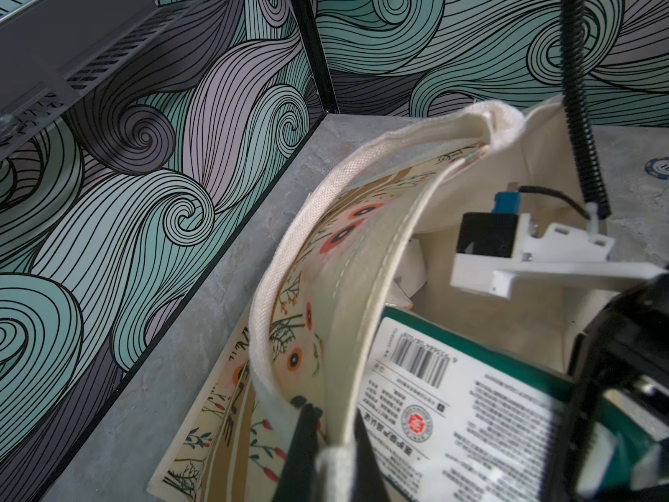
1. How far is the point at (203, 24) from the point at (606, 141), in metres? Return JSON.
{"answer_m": 0.697}
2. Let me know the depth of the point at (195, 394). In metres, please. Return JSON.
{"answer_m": 0.428}
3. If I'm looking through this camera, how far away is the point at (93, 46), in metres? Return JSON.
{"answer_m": 0.265}
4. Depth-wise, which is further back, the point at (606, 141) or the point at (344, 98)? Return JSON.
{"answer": "point at (344, 98)"}
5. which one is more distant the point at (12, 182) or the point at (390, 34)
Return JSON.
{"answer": "point at (390, 34)"}
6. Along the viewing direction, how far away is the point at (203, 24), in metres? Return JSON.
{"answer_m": 0.480}
